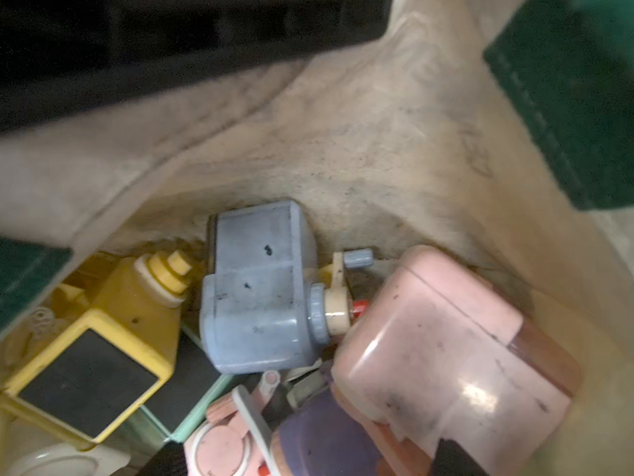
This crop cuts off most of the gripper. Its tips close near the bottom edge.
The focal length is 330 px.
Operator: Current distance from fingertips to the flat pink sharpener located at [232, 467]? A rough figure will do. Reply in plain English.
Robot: The flat pink sharpener located at [232, 467] is 12 centimeters away.
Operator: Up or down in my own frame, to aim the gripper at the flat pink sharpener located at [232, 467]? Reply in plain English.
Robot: To aim directly at the flat pink sharpener located at [232, 467], the end effector must shift, in its own frame, down.
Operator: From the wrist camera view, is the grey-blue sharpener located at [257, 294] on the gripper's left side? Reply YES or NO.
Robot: YES.
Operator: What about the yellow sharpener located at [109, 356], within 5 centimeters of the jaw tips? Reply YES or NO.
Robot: NO.
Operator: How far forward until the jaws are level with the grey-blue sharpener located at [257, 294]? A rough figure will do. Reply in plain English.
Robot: Close to 8 centimeters.
